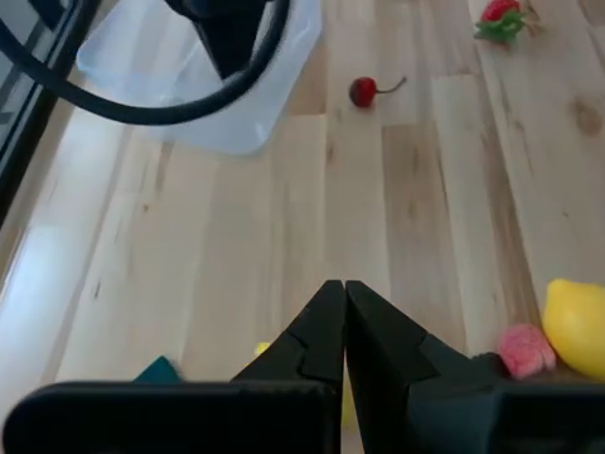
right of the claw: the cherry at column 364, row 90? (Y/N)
Y
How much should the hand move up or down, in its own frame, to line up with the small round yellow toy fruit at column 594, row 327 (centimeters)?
6.1 cm down
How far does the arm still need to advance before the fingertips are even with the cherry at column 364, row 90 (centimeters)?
25.3 cm
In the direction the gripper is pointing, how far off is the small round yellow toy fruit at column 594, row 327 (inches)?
3.2 in
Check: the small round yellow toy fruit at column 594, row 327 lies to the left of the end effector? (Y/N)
N
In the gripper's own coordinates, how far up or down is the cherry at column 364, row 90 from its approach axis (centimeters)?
5.0 cm up
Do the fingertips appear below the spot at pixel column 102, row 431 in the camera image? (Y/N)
N
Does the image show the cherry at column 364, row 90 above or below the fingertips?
above
